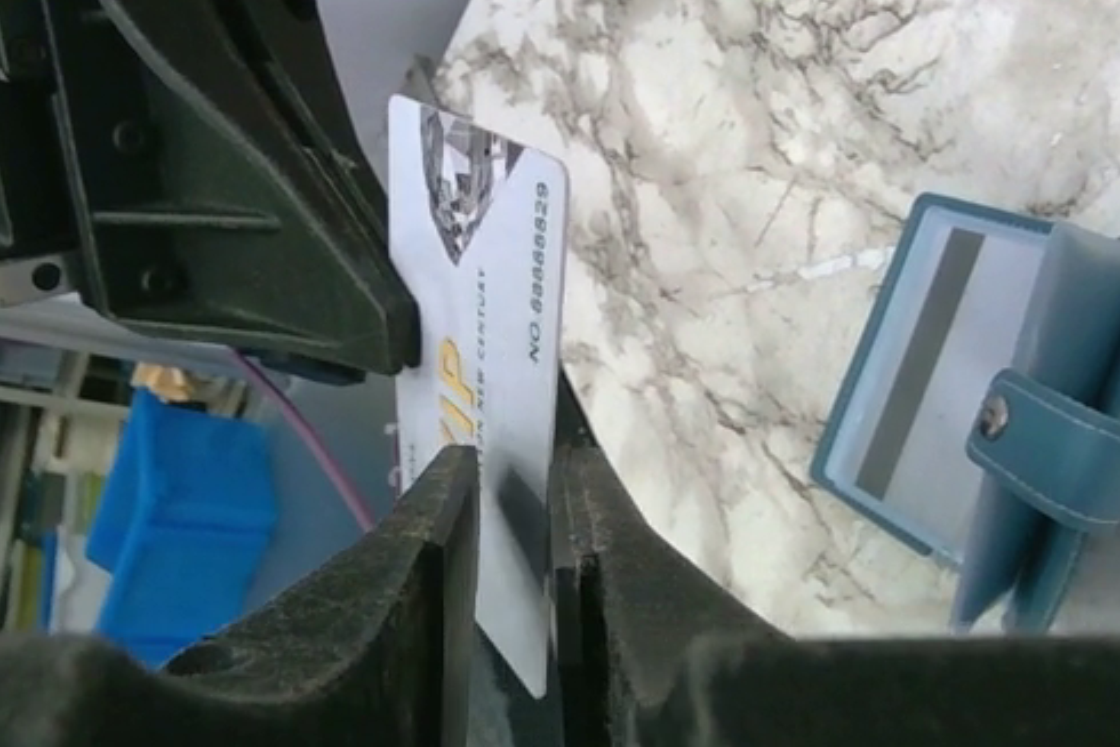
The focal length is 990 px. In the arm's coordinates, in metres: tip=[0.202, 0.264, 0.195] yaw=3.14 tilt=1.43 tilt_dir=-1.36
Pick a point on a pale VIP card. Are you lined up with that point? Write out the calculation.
Pale VIP card: pixel (481, 193)
Where the gripper would land if lowered vertically: (1012, 555)
Error right in the image ≈ 0.017 m (as if seen from straight overhead; perspective puts the point's pixel left of the landing spot)
Error up in the image ≈ 0.032 m
Image right, in the arm's axes = (cos(yaw), sin(yaw)) = (cos(3.14), sin(3.14)) = (-1.000, 0.002)
Image up, in the arm's axes = (-sin(yaw), cos(yaw)) = (-0.002, -1.000)
Move = error right · image right + error up · image up = 0.017 · (-1.000, 0.002) + 0.032 · (-0.002, -1.000) = (-0.017, -0.032) m
Target = tip + move = (0.202, 0.264) + (-0.017, -0.032) = (0.185, 0.232) m
Length of the move = √((-0.017)² + (-0.032)²) = 0.036 m
Lined up (within 0.02 m)? 0.036 ≥ 0.02, so no
